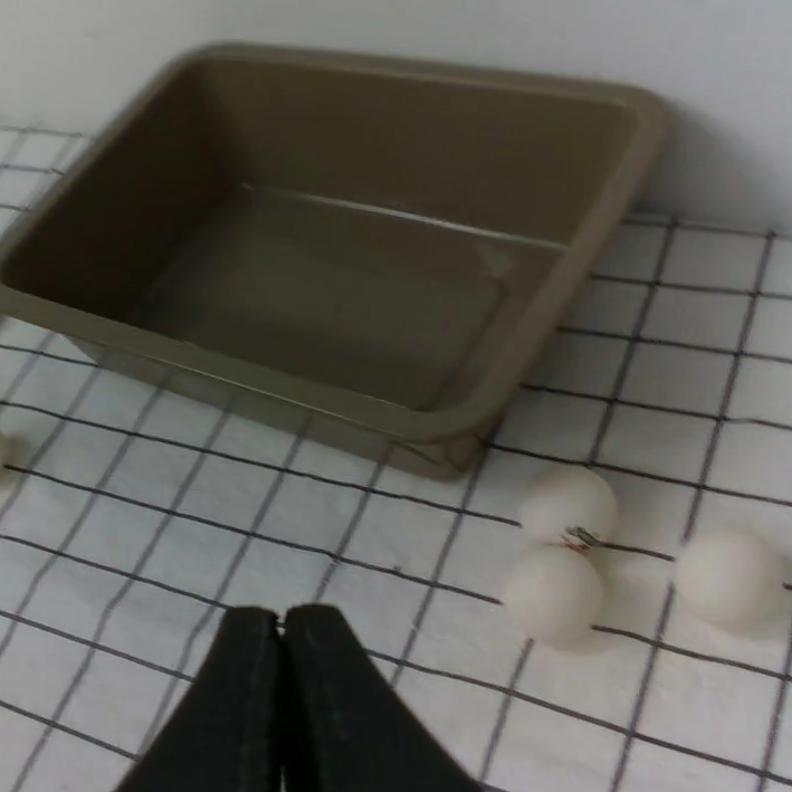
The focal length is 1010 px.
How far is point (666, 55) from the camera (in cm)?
47.7
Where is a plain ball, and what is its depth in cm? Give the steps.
Position in the image: (552, 599)
Edge pixels: (527, 634), (578, 554)
Apparent span = √((578 - 527)² + (634 - 554)²) = 95 px
True span ≈ 3.9 cm
Depth = focal length · true span / apparent span = 1010 · 3.9 / 95 = 41.5 cm
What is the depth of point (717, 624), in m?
0.409
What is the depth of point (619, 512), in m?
0.452
